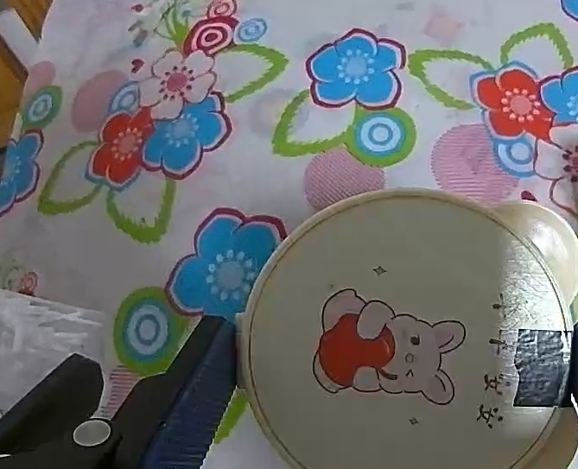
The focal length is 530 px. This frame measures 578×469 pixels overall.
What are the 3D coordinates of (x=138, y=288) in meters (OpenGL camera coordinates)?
(-0.103, -0.037, -0.352)

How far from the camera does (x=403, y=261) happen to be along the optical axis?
0.112m

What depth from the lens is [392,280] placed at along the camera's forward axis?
112 millimetres

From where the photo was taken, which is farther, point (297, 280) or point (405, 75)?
point (405, 75)

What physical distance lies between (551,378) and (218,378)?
72 millimetres

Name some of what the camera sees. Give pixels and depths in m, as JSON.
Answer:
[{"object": "cartoon rabbit", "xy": [400, 357], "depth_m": 0.111}]

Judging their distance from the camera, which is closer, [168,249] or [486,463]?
[486,463]

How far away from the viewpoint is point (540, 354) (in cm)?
10.4

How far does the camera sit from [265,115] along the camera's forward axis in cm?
39.0

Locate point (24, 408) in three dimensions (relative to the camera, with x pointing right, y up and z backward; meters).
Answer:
(-0.064, -0.041, -0.110)

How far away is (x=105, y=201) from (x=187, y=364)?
12.39 inches

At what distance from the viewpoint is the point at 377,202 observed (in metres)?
0.115

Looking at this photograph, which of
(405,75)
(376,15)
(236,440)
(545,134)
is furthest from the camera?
(376,15)

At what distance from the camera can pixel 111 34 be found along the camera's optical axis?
1.561ft

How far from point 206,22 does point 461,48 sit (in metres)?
0.230

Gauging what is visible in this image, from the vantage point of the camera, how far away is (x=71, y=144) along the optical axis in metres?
0.424

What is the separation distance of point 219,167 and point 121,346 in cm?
14.3

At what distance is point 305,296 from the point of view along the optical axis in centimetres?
11.7
